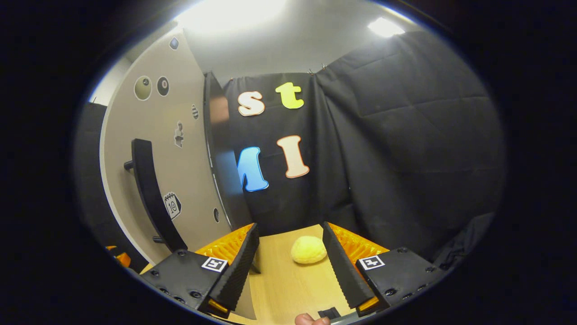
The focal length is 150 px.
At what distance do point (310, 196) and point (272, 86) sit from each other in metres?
0.431

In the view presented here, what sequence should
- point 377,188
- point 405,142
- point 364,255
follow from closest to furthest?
point 364,255
point 405,142
point 377,188

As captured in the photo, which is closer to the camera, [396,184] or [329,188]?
[396,184]

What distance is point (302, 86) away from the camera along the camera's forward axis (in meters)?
0.438

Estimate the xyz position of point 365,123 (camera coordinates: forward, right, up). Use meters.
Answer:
(0.330, 0.202, 0.127)

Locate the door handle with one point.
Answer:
(150, 193)

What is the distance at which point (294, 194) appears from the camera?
17.45 inches

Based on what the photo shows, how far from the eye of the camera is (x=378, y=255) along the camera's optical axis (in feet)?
0.190

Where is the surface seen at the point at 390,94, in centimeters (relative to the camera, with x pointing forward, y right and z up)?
(23.4, 23.5, 18.9)

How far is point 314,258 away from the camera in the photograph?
0.667ft

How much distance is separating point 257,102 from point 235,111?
0.252 feet

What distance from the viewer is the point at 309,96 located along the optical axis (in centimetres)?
44.1

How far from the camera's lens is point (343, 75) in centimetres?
33.5

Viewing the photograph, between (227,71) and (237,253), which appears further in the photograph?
(227,71)

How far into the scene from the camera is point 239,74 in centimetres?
37.2

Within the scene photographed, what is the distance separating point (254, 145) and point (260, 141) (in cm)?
2.4

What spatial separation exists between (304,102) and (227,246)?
0.481 m

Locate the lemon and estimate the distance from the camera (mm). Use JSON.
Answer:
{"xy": [308, 249], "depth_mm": 214}

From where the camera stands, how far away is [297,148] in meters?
0.440
